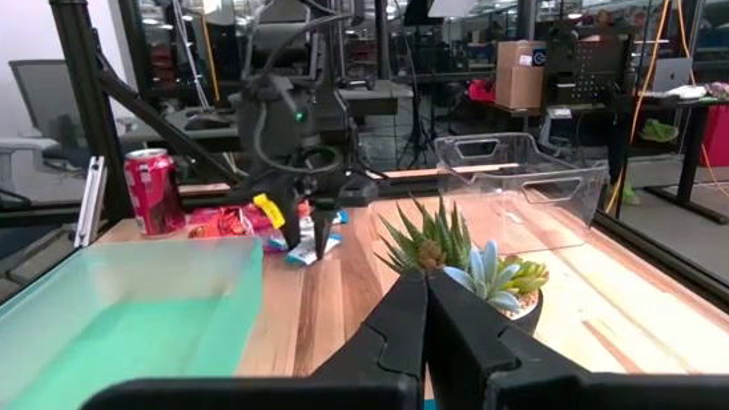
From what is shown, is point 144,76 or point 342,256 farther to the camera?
point 144,76

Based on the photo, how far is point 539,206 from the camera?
0.524m

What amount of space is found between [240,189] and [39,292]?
0.215 metres

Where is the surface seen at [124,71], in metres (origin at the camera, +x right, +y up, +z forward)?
(-1.753, 0.977, 3.253)

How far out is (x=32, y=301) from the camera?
1.277ft

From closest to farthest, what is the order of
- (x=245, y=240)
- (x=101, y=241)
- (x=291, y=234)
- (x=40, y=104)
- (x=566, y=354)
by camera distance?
1. (x=566, y=354)
2. (x=245, y=240)
3. (x=291, y=234)
4. (x=101, y=241)
5. (x=40, y=104)

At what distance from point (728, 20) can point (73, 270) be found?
4849mm

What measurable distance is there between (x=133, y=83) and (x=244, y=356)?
3.489 m

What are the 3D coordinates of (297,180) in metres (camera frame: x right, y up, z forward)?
(-0.070, 0.026, 0.461)

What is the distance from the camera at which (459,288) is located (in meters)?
0.091

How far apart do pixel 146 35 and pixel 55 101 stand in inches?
32.46

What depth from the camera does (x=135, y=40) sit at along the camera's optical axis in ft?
10.772

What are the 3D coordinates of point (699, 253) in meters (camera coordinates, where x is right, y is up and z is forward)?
(1.896, -0.275, 2.321)

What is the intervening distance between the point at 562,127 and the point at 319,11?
9.025 ft

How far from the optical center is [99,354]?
396 millimetres

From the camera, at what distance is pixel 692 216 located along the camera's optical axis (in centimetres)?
281.5

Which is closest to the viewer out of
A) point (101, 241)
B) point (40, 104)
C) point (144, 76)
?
point (101, 241)

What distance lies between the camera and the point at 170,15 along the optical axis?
11.011 feet

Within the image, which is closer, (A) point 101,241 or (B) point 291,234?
(B) point 291,234

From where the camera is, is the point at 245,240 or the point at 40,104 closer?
the point at 245,240

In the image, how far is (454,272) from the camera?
0.311 m

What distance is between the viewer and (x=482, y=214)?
0.545 m

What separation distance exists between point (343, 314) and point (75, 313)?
0.265m
